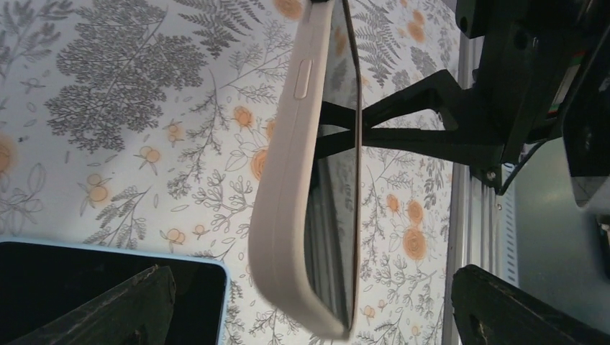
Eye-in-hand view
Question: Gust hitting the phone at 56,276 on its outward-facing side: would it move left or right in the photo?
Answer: Right.

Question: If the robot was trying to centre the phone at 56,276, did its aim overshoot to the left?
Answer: No.

